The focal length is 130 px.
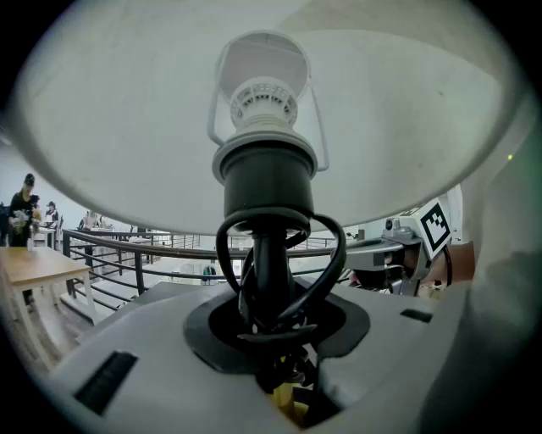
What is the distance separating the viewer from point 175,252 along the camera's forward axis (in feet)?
3.028
